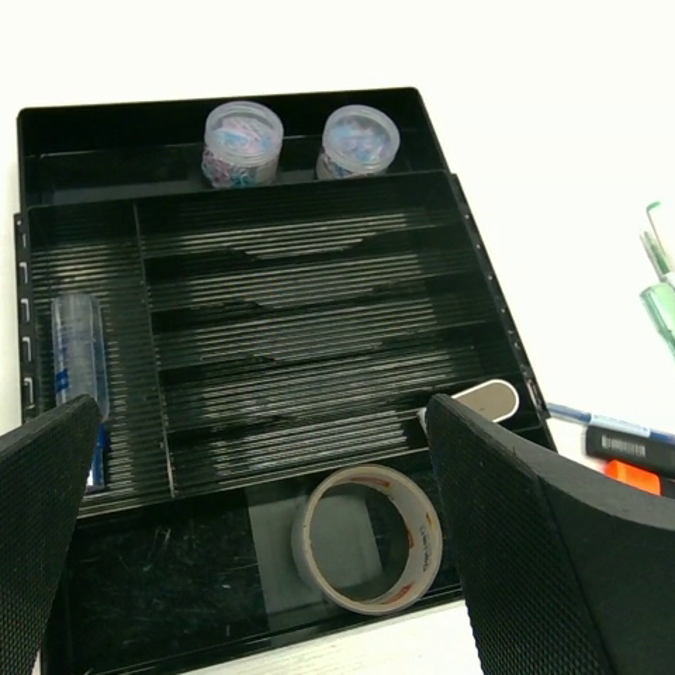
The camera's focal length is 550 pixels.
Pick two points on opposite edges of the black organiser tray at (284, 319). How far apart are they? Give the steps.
Actual span ≈ 32.5 cm
Opposite edges: (24, 396), (526, 361)
Span in pixels = √((526 - 24)² + (396 - 361)²) = 503 px
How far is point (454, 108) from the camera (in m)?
0.53
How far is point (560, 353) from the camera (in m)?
0.44
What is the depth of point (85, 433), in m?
0.14
